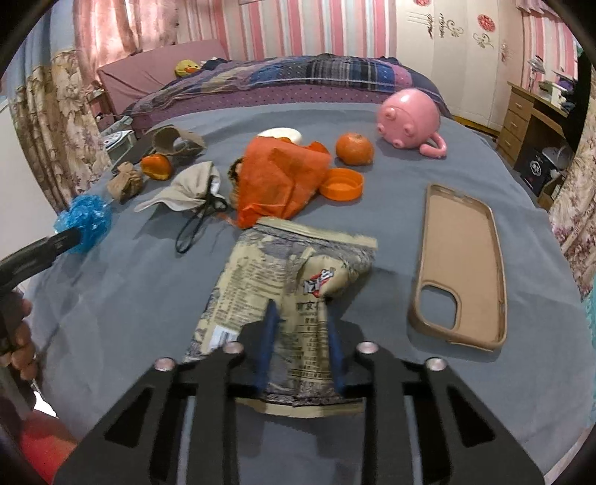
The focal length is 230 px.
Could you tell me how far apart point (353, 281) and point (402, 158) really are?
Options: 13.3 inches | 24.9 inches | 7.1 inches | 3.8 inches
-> 7.1 inches
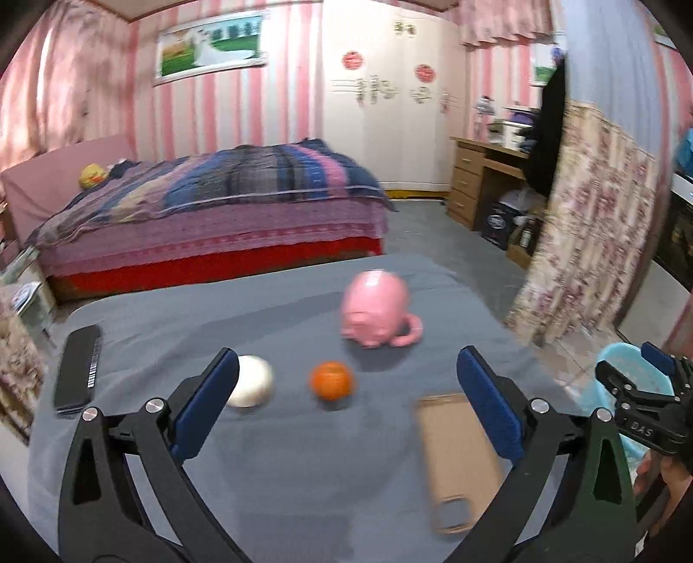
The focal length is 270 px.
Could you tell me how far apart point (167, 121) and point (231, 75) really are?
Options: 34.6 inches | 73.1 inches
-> 34.6 inches
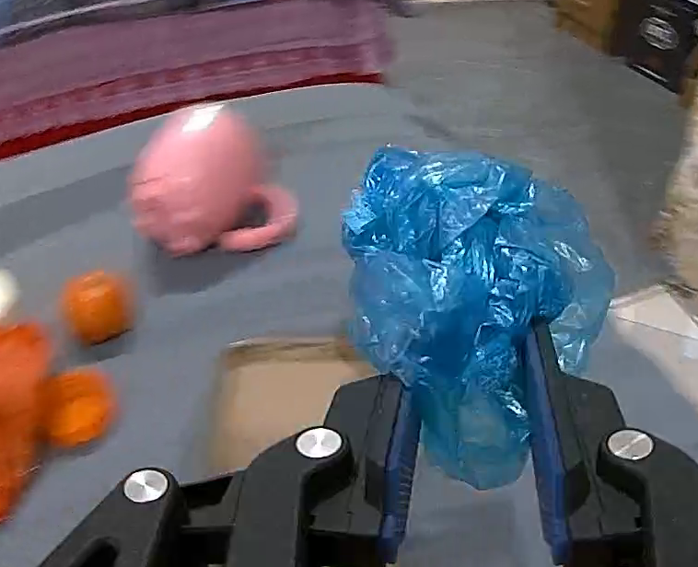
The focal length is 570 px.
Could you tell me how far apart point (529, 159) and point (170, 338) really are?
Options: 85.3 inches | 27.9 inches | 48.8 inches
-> 48.8 inches
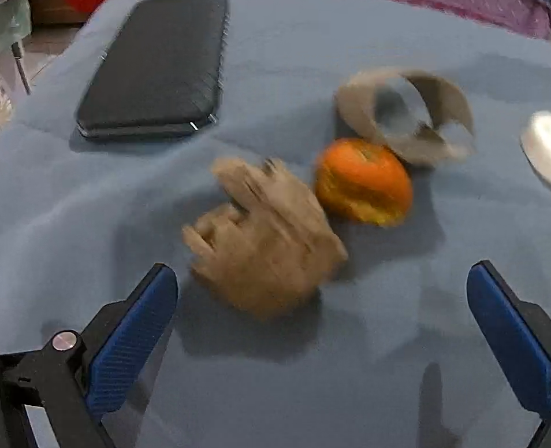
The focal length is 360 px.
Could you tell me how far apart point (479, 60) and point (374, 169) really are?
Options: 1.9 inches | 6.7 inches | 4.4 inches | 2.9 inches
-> 6.7 inches
